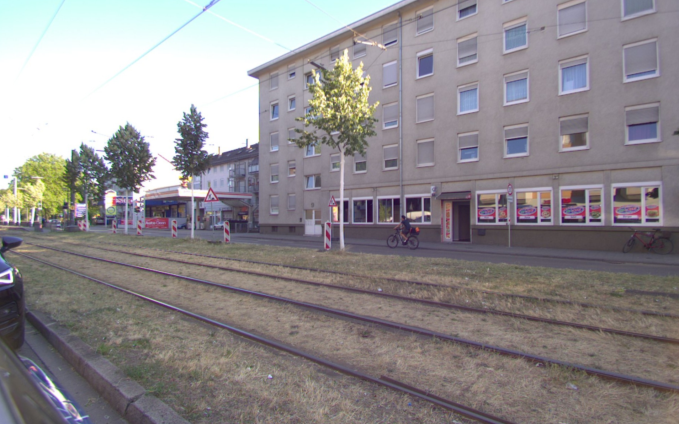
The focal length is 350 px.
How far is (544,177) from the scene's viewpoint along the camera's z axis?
17.8m

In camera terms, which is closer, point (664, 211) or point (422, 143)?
point (664, 211)

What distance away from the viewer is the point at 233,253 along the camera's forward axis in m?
14.5

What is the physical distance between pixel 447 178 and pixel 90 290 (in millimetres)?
18253

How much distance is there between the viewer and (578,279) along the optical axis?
7.57 metres

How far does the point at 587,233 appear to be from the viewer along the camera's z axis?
54.5ft

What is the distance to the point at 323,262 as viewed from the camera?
1104 cm

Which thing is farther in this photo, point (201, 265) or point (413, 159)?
point (413, 159)

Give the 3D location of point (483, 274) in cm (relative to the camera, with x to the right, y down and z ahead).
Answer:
(339, 143, 843)

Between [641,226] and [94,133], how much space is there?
84.6 feet

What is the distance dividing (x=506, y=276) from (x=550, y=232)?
38.0 feet

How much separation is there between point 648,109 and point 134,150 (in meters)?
30.1

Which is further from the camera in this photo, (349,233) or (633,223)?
(349,233)

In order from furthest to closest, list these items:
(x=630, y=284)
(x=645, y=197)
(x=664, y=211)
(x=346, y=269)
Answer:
(x=645, y=197) > (x=664, y=211) > (x=346, y=269) > (x=630, y=284)

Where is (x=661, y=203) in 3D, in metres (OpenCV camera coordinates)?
(16.21, -0.43, 18.11)

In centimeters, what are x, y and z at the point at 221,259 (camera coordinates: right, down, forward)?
(-414, 163, 1244)

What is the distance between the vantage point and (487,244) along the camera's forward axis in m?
19.5

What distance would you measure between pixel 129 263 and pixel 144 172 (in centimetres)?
1896

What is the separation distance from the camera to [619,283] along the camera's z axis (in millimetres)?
7094

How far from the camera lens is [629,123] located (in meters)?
15.8

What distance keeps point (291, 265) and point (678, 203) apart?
15884 mm

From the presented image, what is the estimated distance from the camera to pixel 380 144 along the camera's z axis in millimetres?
23878

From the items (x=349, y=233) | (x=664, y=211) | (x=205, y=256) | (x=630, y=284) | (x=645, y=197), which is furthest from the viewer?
(x=349, y=233)
